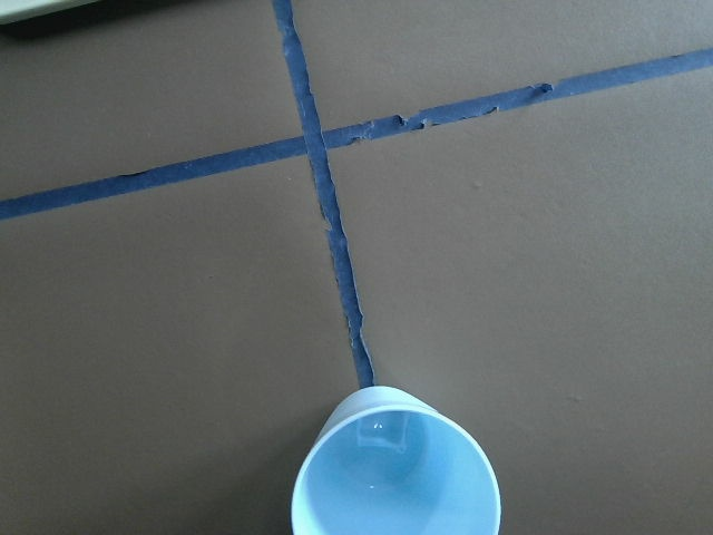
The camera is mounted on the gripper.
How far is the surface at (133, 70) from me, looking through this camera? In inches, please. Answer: 10.7 inches.
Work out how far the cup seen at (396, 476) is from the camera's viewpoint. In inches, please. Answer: 10.5 inches.
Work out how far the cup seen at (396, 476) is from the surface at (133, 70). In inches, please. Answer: 10.0 inches.
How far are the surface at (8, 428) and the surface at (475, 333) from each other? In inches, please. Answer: 9.8 inches.
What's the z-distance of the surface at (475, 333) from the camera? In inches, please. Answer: 10.8 inches.
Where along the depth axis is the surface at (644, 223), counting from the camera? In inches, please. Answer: 11.0 inches.
